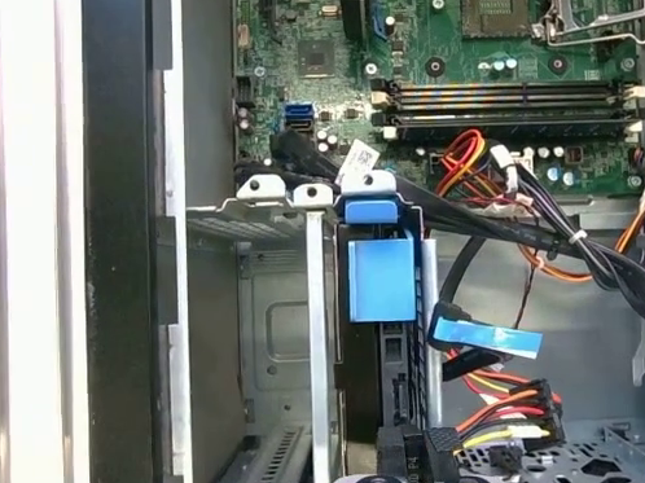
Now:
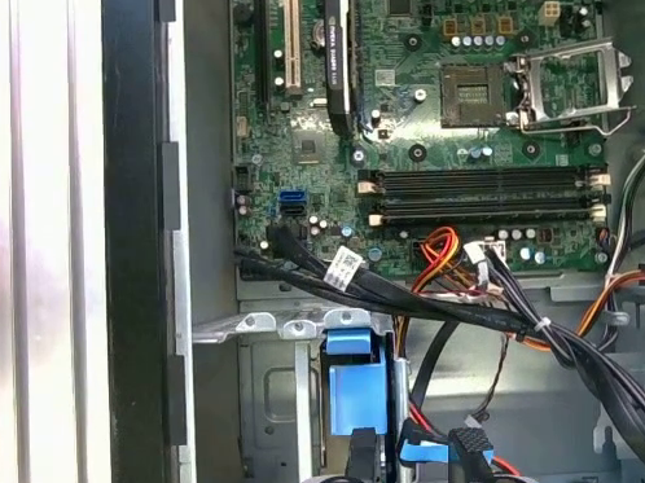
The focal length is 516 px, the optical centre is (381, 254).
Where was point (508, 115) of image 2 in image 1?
[533, 27]
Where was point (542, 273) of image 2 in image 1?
[569, 200]
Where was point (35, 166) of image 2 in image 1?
[17, 83]
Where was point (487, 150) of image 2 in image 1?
[511, 63]
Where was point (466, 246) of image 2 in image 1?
[494, 149]
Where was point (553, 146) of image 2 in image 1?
[582, 61]
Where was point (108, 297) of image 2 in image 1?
[85, 142]
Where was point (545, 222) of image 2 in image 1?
[574, 140]
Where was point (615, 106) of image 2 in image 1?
out of view
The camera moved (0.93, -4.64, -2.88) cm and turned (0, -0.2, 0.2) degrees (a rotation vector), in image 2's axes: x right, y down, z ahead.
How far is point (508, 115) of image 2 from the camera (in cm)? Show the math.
Same point in image 1: (533, 27)
Lens distortion: small
Without the rotation = (533, 27) rotated by (0, 0.2, -0.2) degrees = (534, 26)
Shift in y = 26 - 115 = -89 px
Pixels from centre = 26 - 254 = -228 px
Depth = (focal length * move down - pixels from centre * move ahead) / shift = (516 * (-4.64) - (-228) * (-2.88)) / (-89) = (-2394.24 - 656.64) / (-89) = -3050.88 / (-89) = 34.3 cm
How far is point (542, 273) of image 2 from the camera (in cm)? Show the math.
Same point in image 1: (569, 200)
Lens distortion: small
Without the rotation = (569, 200) rotated by (0, 0.2, -0.2) degrees = (571, 199)
Shift in y = 199 - 273 = -74 px
Pixels from centre = 199 - 254 = -55 px
Depth = (focal length * move down - pixels from centre * move ahead) / shift = (516 * (-4.64) - (-55) * (-2.88)) / (-74) = (-2394.24 - 158.4) / (-74) = -2552.64 / (-74) = 34.5 cm
